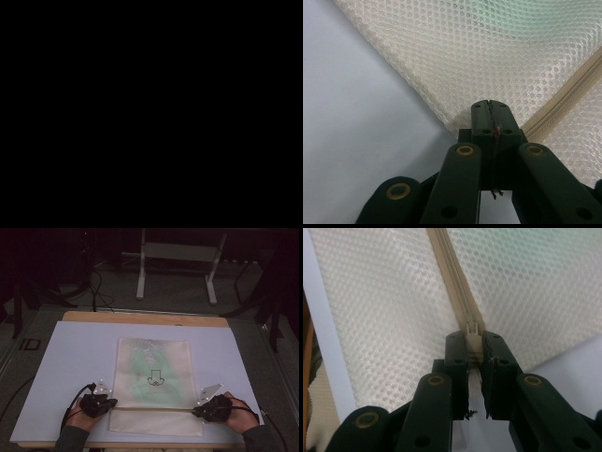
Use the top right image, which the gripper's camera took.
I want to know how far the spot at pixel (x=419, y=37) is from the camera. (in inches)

about 5.0 in

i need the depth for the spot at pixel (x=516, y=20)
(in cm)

about 12.9 cm

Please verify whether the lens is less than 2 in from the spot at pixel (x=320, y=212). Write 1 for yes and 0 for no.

0

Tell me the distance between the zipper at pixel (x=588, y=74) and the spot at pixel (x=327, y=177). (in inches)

about 6.0 in

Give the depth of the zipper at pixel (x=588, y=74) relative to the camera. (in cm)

about 11.6 cm

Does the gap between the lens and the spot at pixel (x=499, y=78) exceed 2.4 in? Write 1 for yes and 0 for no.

1

